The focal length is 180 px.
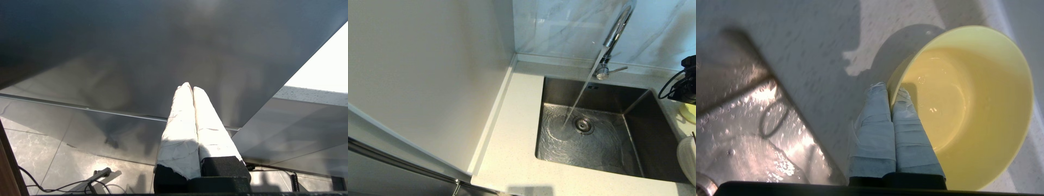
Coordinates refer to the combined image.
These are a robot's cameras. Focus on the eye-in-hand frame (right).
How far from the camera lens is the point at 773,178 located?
32.9 centimetres

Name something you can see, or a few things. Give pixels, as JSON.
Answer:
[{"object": "pale yellow bowl", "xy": [968, 103]}]
